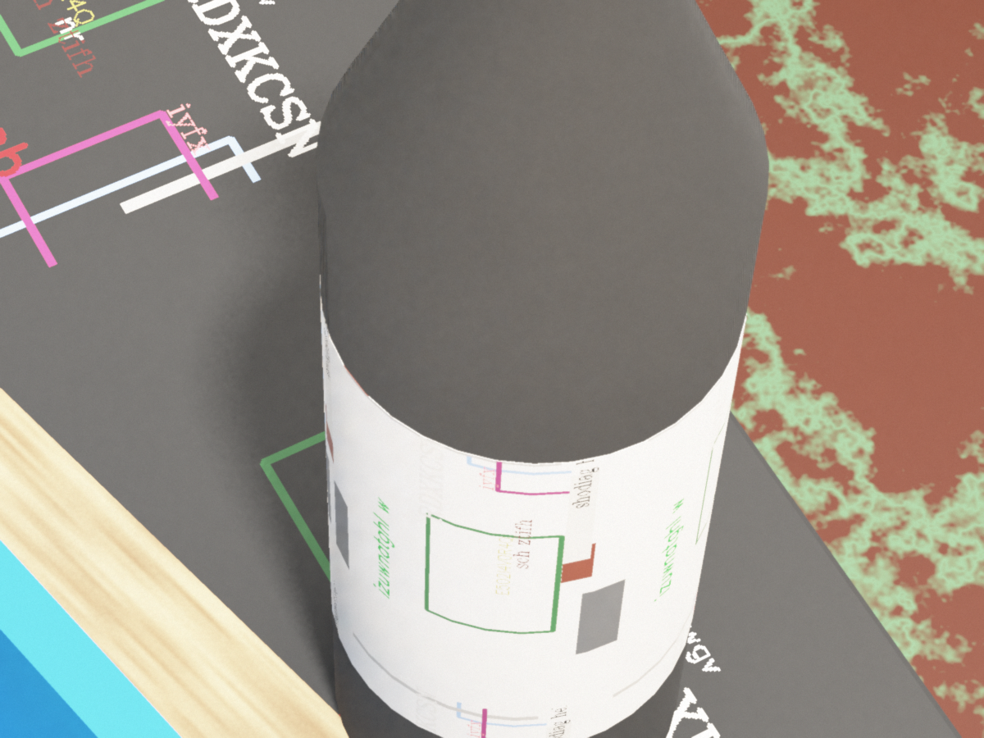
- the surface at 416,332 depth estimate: 18.5 inches
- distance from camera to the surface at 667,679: 23.5 inches
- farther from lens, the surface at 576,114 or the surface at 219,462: the surface at 219,462
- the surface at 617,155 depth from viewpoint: 17.6 inches
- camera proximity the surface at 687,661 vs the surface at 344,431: the surface at 344,431
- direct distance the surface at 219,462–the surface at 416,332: 8.1 inches
